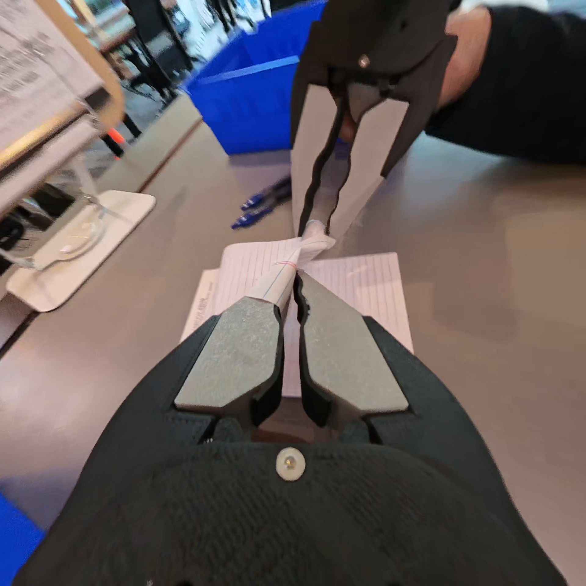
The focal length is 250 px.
point (149, 315) distance from lens = 0.272 meters.
viewer distance to the blue bin at (247, 104) = 0.323 meters.
depth at point (140, 150) = 0.534 meters.
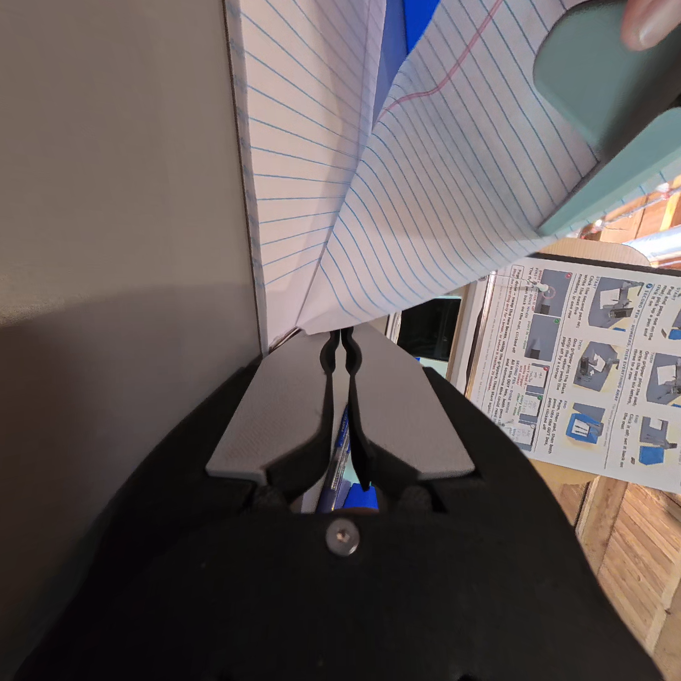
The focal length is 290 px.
point (647, 303) distance from lens = 0.381 meters.
viewer distance to the notepad at (294, 147) = 0.102 meters.
depth at point (294, 0) = 0.087 meters.
